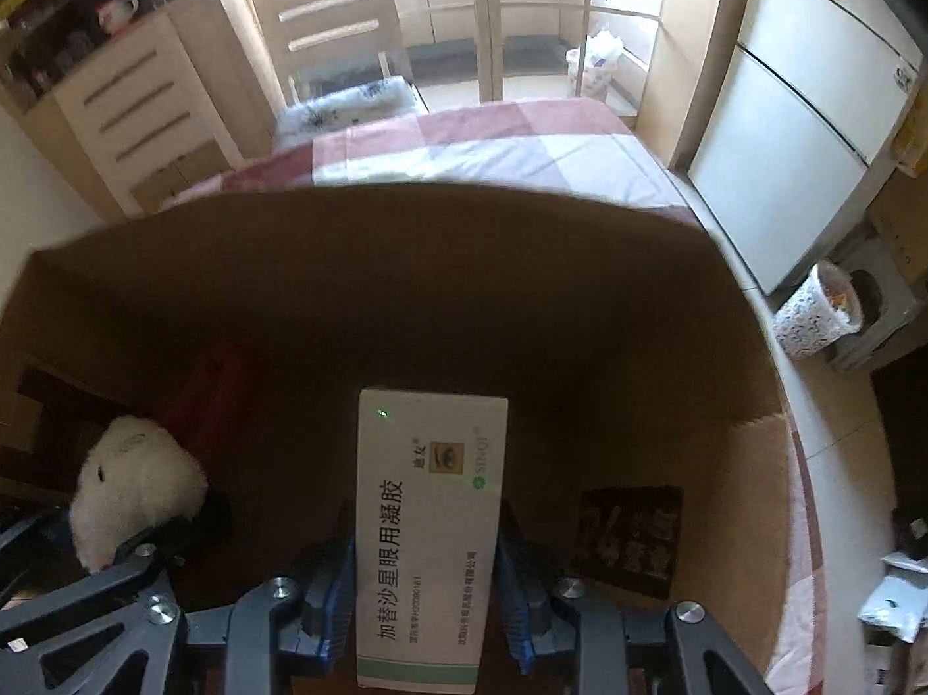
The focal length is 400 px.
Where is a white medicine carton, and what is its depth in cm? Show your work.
Position in the image: (430, 452)
Endpoints: (356, 537), (494, 547)
Apparent span = √((494 − 356)² + (547 − 537)²) = 138 px
Physical span ≈ 3.6 cm
Depth = focal length × physical span / apparent span = 400 × 3.6 / 138 = 10.4 cm
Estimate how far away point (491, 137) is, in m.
0.317
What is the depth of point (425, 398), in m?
0.098
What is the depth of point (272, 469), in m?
0.215
